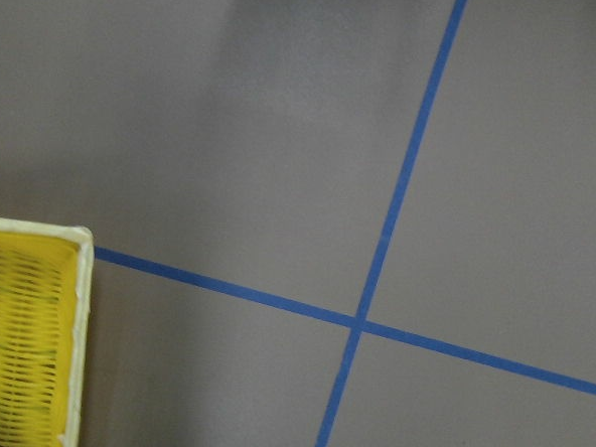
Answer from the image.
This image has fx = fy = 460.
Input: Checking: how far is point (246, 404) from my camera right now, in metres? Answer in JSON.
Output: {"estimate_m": 0.394}
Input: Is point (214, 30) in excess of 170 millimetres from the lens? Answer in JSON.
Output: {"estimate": true}
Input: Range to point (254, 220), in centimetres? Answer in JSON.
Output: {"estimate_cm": 39.0}
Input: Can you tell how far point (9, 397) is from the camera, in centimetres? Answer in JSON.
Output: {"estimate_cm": 35.3}
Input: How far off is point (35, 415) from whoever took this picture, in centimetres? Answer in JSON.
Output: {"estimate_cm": 35.4}
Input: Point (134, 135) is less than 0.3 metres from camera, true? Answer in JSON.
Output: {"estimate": false}
